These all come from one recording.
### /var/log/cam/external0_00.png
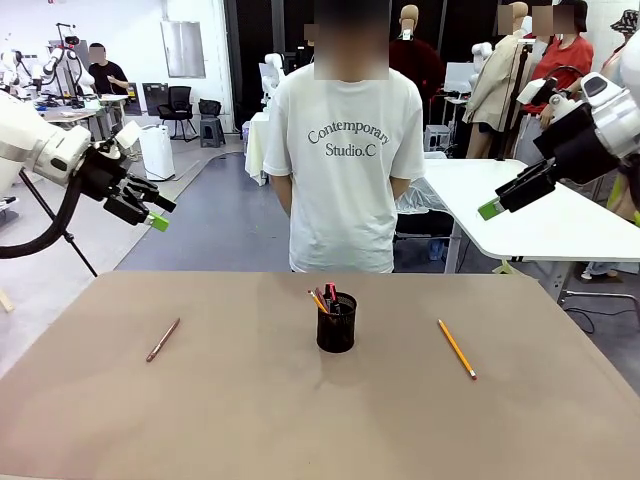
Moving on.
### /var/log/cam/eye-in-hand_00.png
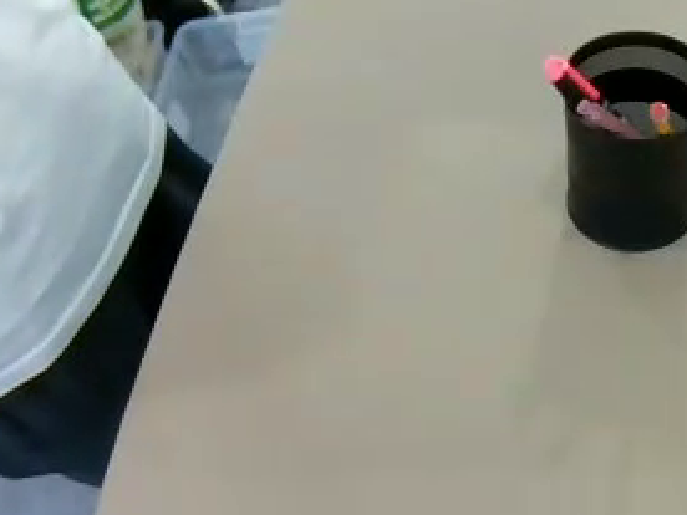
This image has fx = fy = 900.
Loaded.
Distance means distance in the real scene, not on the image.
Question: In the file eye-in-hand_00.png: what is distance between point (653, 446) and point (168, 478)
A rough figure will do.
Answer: approx 11 inches

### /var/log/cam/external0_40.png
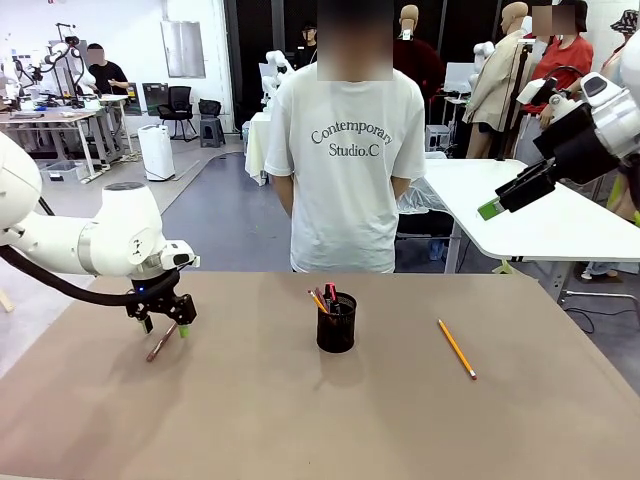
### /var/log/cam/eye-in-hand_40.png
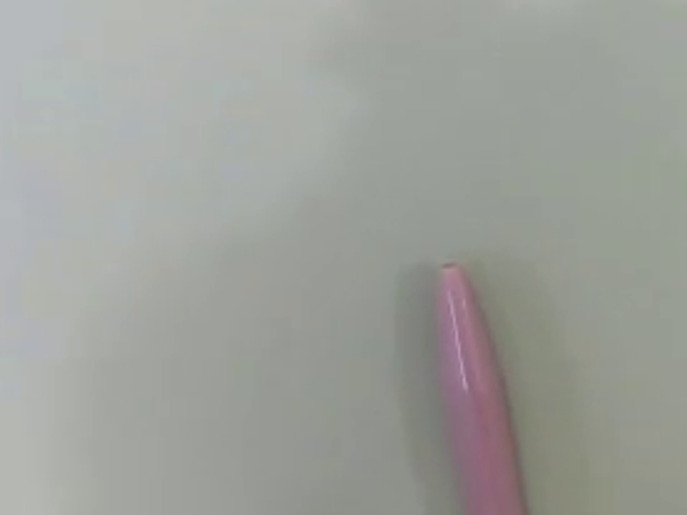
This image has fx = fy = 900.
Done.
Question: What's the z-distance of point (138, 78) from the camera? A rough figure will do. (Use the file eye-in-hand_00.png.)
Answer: Point (138, 78) sits about 76 inches away.

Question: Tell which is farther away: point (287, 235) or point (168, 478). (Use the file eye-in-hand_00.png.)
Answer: Point (287, 235) is the more distant one.

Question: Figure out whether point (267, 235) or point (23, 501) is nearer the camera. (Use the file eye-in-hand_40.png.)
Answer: Point (267, 235) is closer to the camera.

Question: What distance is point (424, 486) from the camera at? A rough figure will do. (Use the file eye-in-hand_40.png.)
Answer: Roughly 6 inches.

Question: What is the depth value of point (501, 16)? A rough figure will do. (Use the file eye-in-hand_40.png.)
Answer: Around 5 inches.

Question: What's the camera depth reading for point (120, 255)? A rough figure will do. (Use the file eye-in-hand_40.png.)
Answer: It's about 6 inches away.

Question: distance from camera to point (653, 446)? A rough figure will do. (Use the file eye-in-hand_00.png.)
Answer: It's about 17 inches away.

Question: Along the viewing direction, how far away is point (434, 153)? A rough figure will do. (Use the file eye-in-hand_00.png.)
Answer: 23 inches, roughly.

